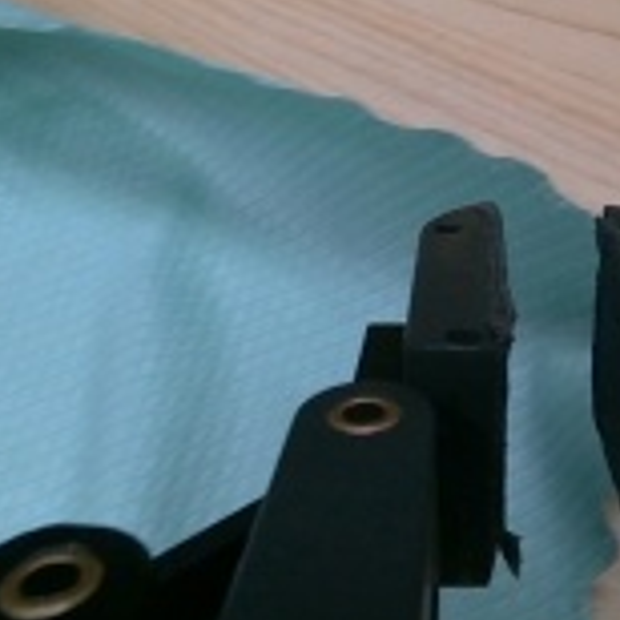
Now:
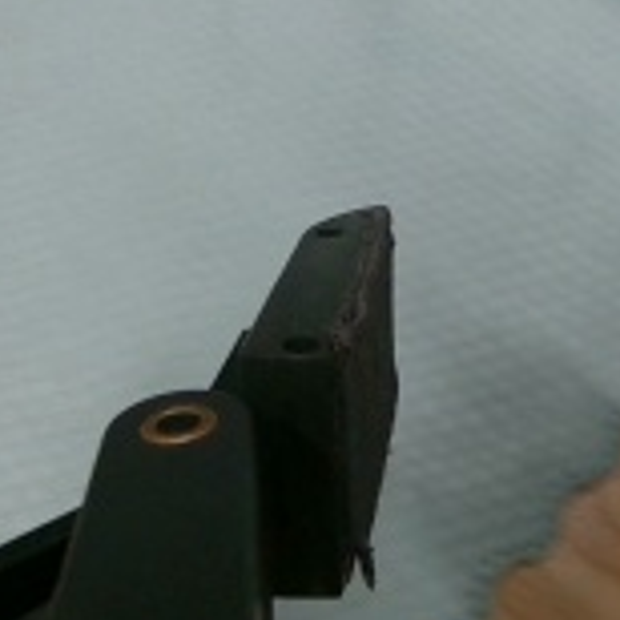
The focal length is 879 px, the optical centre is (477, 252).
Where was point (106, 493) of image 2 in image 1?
on the gripper
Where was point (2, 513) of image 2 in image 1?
out of view
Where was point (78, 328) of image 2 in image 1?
out of view
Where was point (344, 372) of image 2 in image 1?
on the gripper
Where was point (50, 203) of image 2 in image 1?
out of view
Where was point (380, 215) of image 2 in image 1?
on the gripper
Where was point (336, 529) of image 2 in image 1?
on the gripper
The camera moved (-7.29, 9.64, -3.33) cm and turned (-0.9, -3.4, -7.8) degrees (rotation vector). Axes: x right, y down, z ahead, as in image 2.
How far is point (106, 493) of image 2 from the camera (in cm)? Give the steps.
Match in image 1: it moves with the camera, so can't triangulate
Depth ~ 6.0 cm
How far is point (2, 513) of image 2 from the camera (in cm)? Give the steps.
Match in image 1: out of view, so can't triangulate
Depth ~ 11.6 cm
